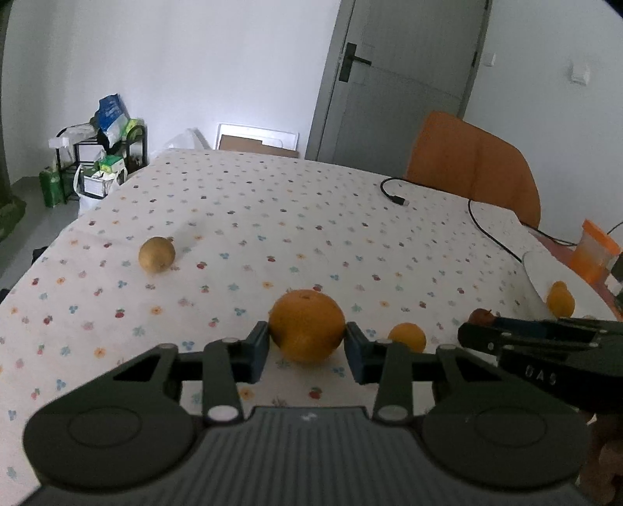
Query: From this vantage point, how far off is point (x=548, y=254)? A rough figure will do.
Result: 40 cm
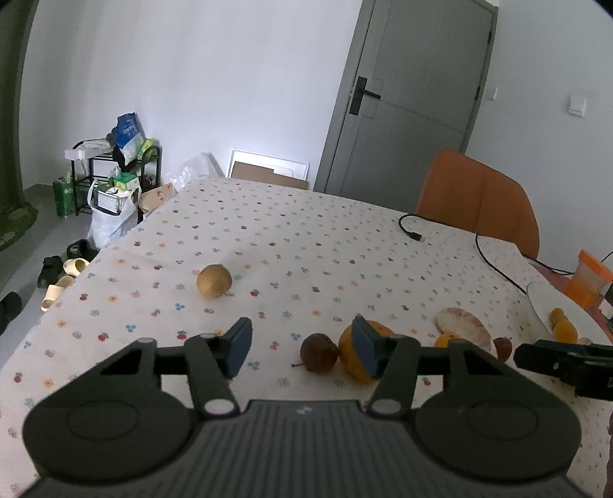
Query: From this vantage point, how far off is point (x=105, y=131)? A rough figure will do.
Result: 146 cm
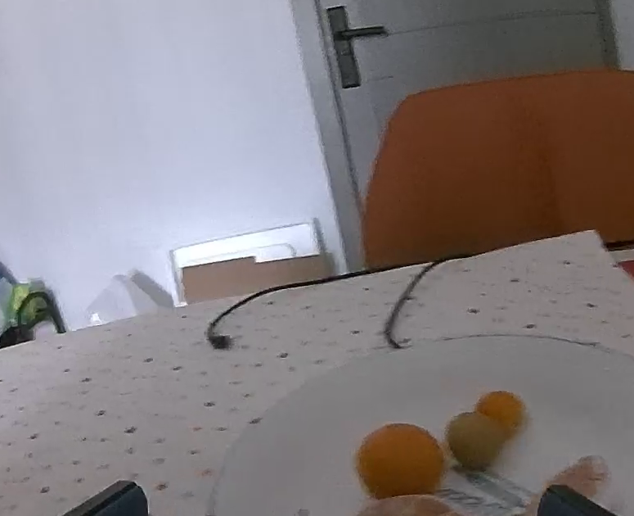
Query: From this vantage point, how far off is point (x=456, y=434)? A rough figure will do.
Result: 26 cm
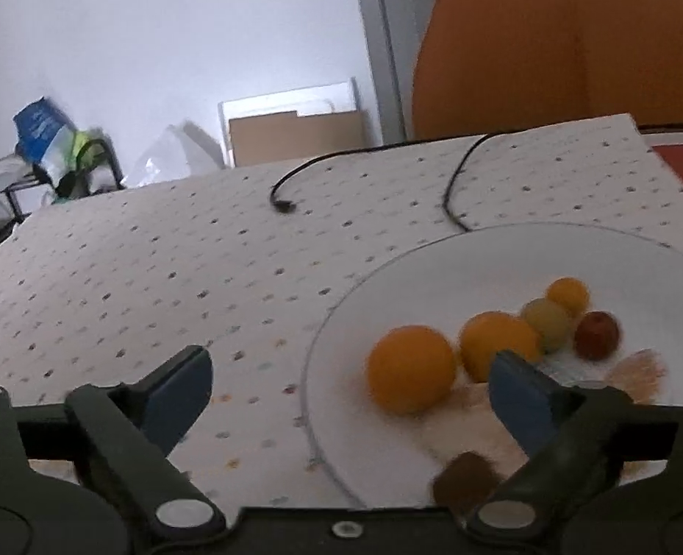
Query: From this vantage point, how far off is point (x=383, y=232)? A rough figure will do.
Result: 40 cm
